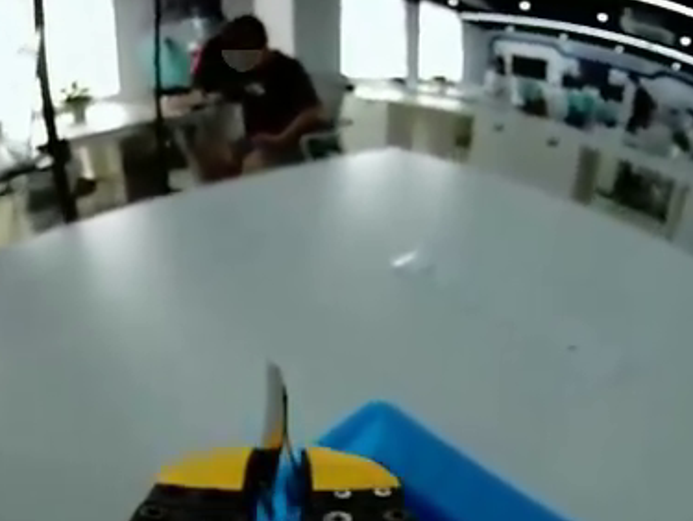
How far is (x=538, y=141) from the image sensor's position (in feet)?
6.991

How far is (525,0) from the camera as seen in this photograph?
13.503 ft

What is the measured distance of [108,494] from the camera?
0.188 m

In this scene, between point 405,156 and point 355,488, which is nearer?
point 355,488

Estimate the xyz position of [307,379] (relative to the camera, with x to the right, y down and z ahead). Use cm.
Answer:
(-3.0, 9.9, 31.2)

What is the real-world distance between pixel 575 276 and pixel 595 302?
6.4 centimetres

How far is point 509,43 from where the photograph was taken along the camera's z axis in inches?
179.76

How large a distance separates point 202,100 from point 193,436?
2221mm

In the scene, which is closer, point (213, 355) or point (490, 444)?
point (490, 444)

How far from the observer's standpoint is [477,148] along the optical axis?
8.117 feet

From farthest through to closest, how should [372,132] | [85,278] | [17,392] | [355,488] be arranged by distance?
[372,132], [85,278], [17,392], [355,488]

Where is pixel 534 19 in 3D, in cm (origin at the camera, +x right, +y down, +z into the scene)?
(273.5, -318.2, 415.7)

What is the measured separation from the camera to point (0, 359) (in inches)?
10.36

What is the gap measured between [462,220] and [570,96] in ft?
14.450

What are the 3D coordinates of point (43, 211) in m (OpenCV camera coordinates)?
(-1.705, -0.279, 1.728)

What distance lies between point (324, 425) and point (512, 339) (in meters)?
0.217

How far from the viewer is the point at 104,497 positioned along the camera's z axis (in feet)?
0.604

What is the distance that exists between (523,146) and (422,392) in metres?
2.319

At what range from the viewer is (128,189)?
2.303m

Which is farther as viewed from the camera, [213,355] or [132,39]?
[132,39]

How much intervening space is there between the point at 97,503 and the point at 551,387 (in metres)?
0.373

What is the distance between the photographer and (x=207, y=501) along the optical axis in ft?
0.220

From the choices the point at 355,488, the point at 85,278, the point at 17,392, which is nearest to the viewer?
the point at 355,488
